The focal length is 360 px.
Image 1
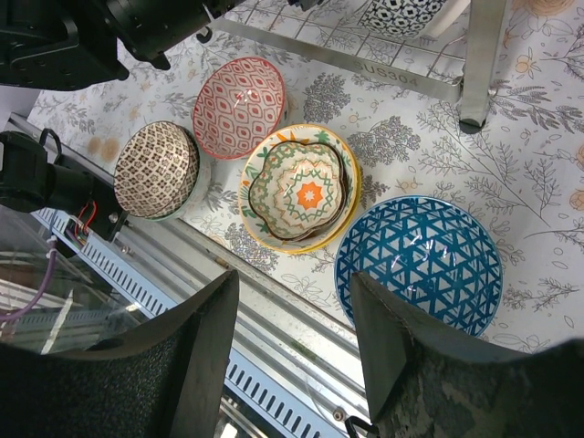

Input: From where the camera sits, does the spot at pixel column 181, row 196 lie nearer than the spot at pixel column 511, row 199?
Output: no
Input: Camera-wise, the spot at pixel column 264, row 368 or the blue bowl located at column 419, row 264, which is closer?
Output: The blue bowl located at column 419, row 264 is in front.
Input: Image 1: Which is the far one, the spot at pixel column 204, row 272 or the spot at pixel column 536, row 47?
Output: The spot at pixel column 204, row 272, by depth.
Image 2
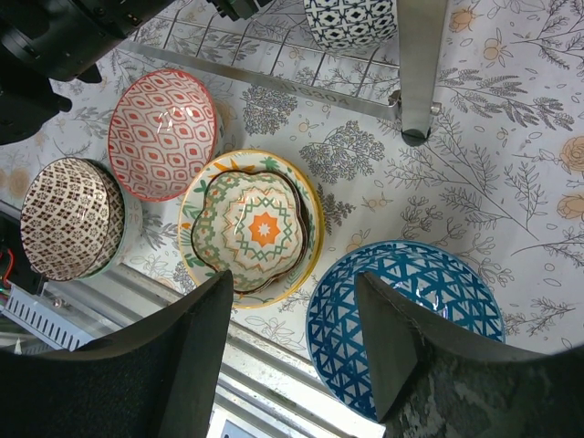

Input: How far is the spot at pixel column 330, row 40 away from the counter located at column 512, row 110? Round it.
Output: Approximately 15 cm.
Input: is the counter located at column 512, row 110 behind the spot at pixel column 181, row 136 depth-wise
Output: no
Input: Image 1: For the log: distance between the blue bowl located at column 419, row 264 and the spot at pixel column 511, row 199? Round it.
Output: Around 11 cm.
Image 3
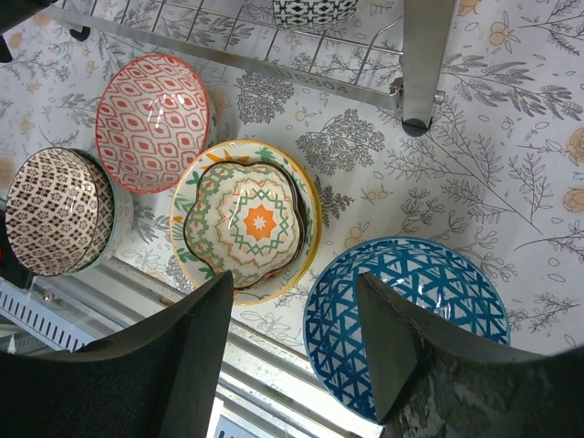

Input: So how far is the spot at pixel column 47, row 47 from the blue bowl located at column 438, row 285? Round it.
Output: Looks like 49 cm.
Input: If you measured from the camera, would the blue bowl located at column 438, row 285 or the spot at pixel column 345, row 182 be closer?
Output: The blue bowl located at column 438, row 285 is closer to the camera.
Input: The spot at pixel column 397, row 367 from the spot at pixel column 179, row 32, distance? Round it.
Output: The distance is about 38 cm.
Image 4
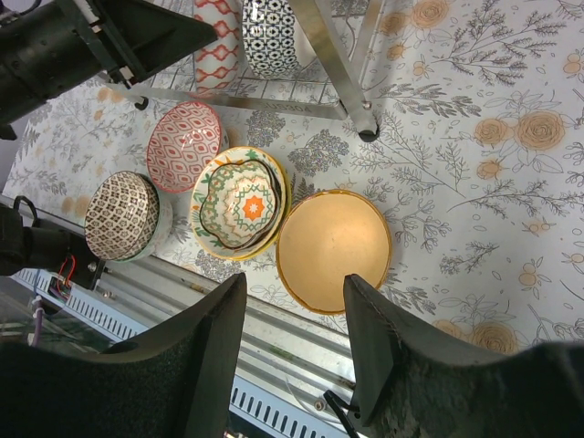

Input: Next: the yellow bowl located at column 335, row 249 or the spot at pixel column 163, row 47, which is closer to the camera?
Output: The closer one is the spot at pixel column 163, row 47.
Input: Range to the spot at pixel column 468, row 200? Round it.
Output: Maybe 35 cm.
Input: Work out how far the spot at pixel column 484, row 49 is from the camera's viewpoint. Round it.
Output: It's 37 cm away.
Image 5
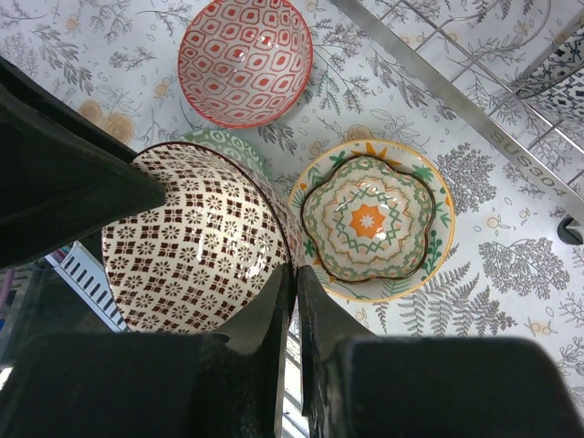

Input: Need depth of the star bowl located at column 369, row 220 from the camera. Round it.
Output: It's 30 cm away.
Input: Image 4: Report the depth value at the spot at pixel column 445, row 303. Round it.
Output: Maybe 34 cm.
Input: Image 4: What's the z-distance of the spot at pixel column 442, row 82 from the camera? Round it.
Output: It's 38 cm away.
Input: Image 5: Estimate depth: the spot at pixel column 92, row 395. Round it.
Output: 3 cm or so.
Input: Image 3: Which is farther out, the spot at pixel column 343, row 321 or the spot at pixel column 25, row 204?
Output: My answer is the spot at pixel column 25, row 204.
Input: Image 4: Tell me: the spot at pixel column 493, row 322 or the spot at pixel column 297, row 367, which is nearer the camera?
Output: The spot at pixel column 493, row 322.
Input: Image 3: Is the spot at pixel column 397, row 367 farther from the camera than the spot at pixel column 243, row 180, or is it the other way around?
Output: The spot at pixel column 243, row 180 is the more distant one.
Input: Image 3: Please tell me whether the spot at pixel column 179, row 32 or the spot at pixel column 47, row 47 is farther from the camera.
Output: It would be the spot at pixel column 47, row 47.
